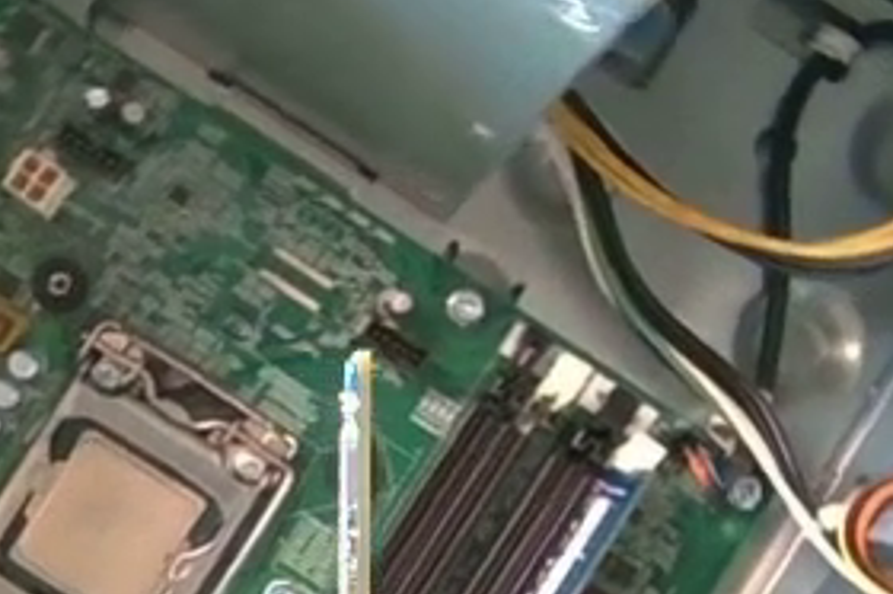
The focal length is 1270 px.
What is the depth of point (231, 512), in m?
0.270
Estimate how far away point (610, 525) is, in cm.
24.2
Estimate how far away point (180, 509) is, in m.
0.268
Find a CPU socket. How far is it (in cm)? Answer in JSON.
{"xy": [148, 483], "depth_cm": 26.8}
